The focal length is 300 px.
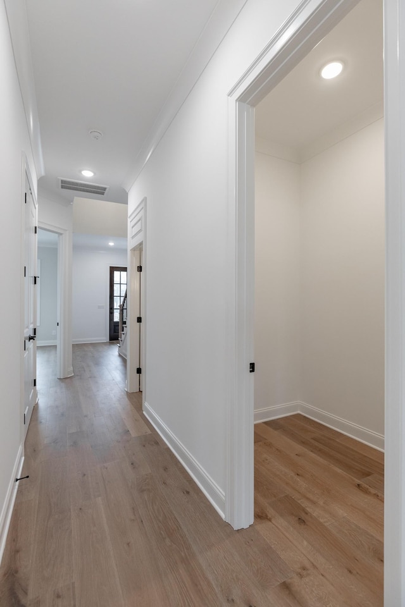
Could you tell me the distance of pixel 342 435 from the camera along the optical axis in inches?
111

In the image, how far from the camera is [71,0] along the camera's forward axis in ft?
5.53

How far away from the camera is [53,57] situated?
2.08 m

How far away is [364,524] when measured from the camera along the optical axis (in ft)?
5.57

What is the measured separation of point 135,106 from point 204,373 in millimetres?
2331

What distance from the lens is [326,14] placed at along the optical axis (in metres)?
1.13

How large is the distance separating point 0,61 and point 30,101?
1.12 m

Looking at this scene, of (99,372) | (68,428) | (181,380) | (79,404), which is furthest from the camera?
(99,372)

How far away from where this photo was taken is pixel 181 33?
1885mm

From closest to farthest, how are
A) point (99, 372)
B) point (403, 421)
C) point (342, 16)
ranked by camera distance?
point (403, 421) < point (342, 16) < point (99, 372)

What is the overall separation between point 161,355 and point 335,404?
1789mm

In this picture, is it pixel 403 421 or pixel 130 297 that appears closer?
pixel 403 421

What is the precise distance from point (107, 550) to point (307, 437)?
192 centimetres

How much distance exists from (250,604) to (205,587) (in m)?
0.20

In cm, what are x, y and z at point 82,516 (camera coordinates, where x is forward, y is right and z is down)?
(177, -71, 125)

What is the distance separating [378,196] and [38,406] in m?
4.27

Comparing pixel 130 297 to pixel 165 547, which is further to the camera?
pixel 130 297

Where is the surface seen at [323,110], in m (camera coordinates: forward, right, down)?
(2.64, 1.07, -1.70)

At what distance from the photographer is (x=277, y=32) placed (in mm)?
1311

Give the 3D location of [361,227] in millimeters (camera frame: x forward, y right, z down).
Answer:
(2721, 1439, -692)

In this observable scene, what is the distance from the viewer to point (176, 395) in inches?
98.8

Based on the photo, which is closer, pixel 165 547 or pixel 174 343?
pixel 165 547

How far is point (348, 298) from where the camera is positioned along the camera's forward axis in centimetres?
286
